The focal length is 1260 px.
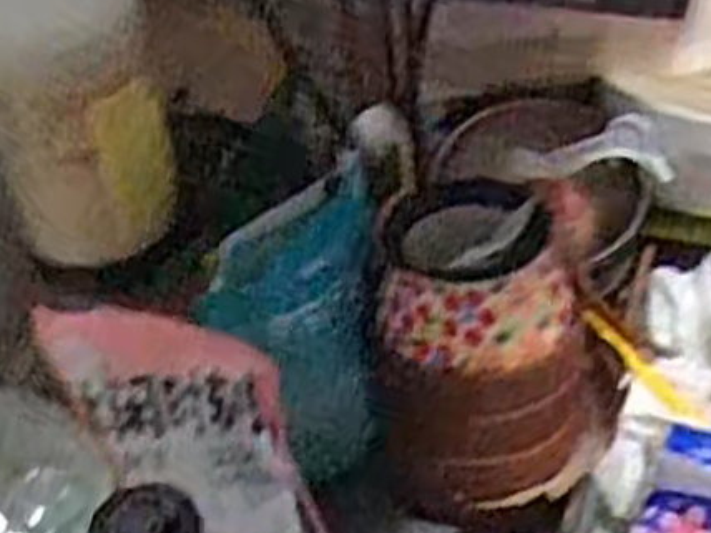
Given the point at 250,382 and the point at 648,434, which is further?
the point at 648,434

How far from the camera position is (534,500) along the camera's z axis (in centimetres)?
62.2

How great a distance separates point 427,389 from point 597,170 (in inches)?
7.79

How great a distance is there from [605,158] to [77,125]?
0.305 m

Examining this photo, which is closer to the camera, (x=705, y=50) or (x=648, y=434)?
(x=648, y=434)

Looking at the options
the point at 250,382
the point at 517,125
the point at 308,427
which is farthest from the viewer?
the point at 517,125

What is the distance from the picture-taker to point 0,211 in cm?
60.3

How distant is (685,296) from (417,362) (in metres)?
0.228

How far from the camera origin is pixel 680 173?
0.713 metres

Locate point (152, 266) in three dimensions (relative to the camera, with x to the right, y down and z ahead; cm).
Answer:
(-10.4, 0.0, 64.3)

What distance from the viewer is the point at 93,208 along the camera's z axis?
599 mm

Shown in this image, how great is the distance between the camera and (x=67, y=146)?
57.5cm

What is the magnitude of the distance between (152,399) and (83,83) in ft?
0.474

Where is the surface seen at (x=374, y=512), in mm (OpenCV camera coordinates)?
(10, 125, 636)

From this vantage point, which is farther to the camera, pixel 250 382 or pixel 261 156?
pixel 261 156

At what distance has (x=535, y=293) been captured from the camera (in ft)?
1.901

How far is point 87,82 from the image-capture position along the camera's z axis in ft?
1.835

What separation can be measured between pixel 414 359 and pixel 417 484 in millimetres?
76

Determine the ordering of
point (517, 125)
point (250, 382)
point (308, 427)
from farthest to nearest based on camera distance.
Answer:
point (517, 125), point (308, 427), point (250, 382)

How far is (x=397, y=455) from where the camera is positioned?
0.621 m

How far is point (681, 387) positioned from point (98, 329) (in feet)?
1.038

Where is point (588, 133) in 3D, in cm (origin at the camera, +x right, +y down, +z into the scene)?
(13.1, -7.4, 71.3)

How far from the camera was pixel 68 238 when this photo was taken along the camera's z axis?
611 millimetres
